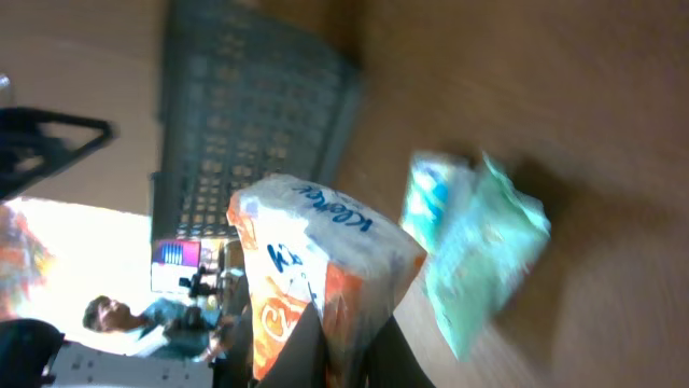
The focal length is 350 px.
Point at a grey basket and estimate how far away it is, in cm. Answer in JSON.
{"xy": [259, 95], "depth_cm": 50.1}
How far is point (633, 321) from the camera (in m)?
0.17
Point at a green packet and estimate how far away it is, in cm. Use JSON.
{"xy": [496, 236], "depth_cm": 21.1}
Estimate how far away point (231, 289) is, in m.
2.23
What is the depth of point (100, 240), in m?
2.51
